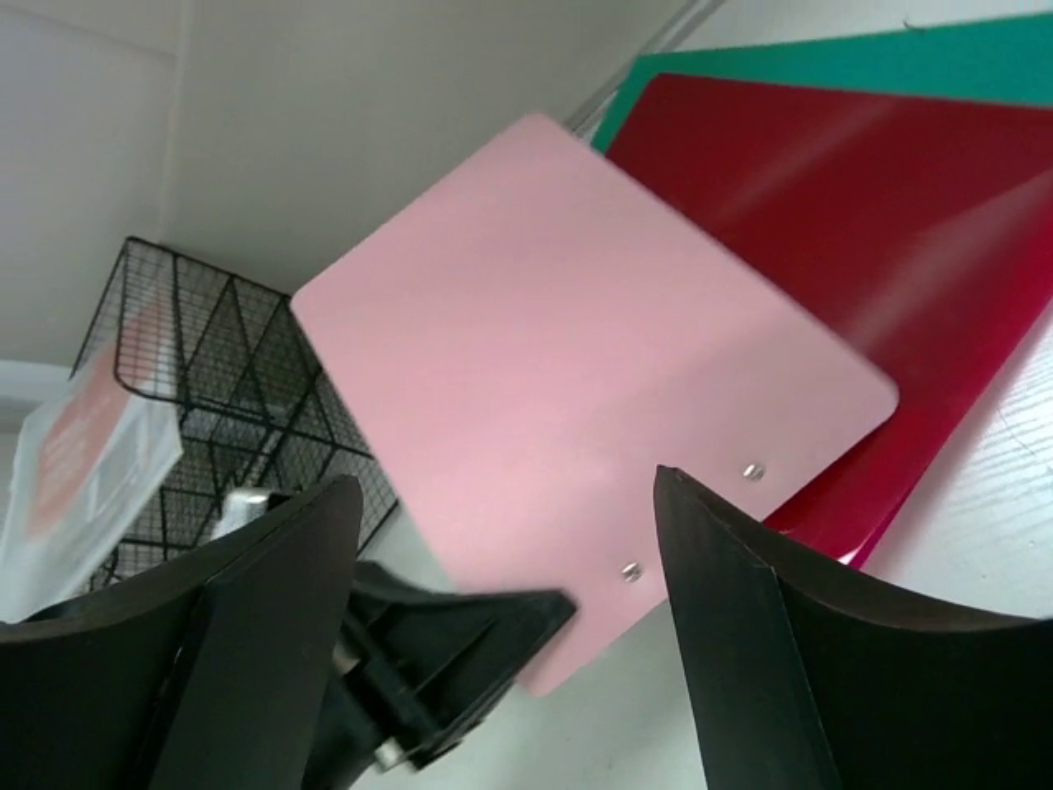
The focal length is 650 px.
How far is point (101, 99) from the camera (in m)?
0.52
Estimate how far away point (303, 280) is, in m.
0.73
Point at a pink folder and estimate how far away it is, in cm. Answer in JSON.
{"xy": [560, 346], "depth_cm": 35.4}
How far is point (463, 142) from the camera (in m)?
0.59
